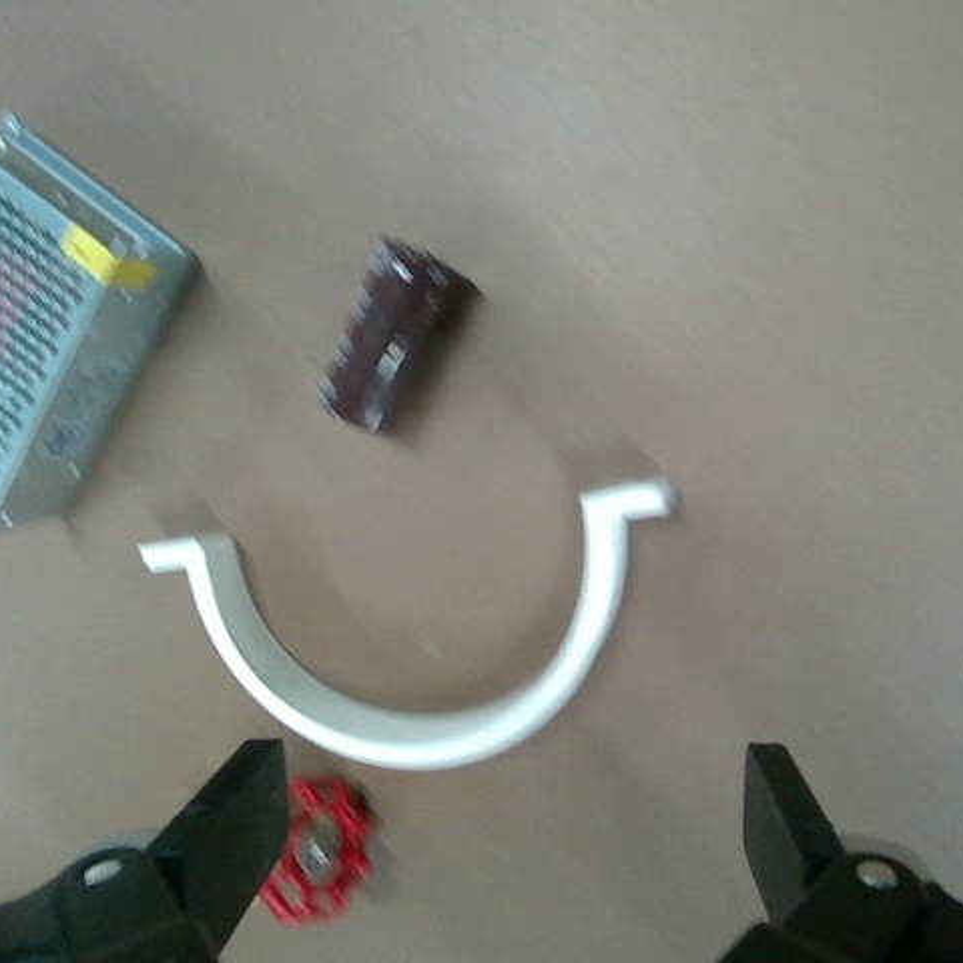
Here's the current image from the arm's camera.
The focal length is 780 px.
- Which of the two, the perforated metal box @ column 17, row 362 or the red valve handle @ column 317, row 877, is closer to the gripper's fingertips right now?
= red valve handle
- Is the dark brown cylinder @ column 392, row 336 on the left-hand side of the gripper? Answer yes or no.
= yes
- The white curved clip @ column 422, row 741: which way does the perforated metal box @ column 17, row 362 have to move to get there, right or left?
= right
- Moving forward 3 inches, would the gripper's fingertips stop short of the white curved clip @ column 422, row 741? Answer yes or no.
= yes
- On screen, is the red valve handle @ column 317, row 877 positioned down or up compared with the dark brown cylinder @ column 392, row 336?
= down
